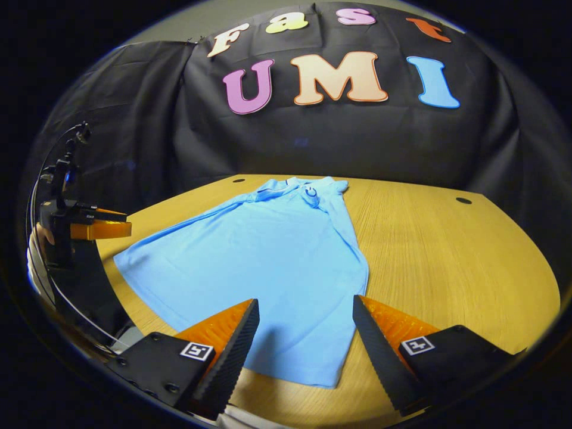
how far is the spot at (393, 201) from the spot at (316, 202) in real life
[A] 6.7 cm
[B] 20.5 cm
[C] 9.7 cm
[D] 14.1 cm
Answer: B
Out of the spot at (254, 357) and the spot at (316, 202), which is closer in?
[A] the spot at (316, 202)
[B] the spot at (254, 357)
Answer: B
How much distance separates the camera from the spot at (308, 207)?
[A] 42.8 cm
[B] 28.5 cm
[C] 18.9 cm
Answer: A
Guess how far the spot at (147, 227) is from the lens.
[A] 5.4 cm
[B] 10.5 cm
[C] 39.4 cm
[D] 20.4 cm
Answer: C
Work out how far the spot at (173, 282) is from the spot at (147, 227).
[A] 14.8 cm
[B] 28.0 cm
Answer: B
Which is the more faraway one, the spot at (393, 201) or the spot at (294, 224)?
[A] the spot at (294, 224)
[B] the spot at (393, 201)
Answer: B
I need the actual distance from the spot at (254, 357) to the spot at (294, 224), not the on-screen one.
[A] 15.1 cm
[B] 8.5 cm
[C] 48.3 cm
[D] 27.0 cm
Answer: D
